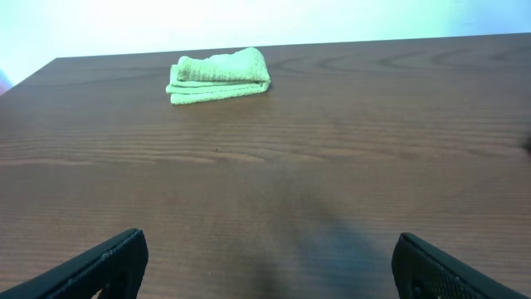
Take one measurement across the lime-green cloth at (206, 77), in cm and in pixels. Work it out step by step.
Real size ~ 15.5 cm
Edge pixels: (169, 82), (267, 69)
Size in pixels = sqrt((267 - 169)**2 + (82 - 69)**2) = 99 px
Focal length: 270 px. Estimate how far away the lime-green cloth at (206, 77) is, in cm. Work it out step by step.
Distance from the camera = focal length * real size / size in pixels = 270 * 15.5 / 99 = 42.3 cm
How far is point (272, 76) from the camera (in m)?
0.48
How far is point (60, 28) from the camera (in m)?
0.60
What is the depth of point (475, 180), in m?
0.28
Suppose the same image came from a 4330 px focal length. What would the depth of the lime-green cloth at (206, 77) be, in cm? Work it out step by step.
Distance from the camera = focal length * real size / size in pixels = 4330 * 15.5 / 99 = 677.9 cm
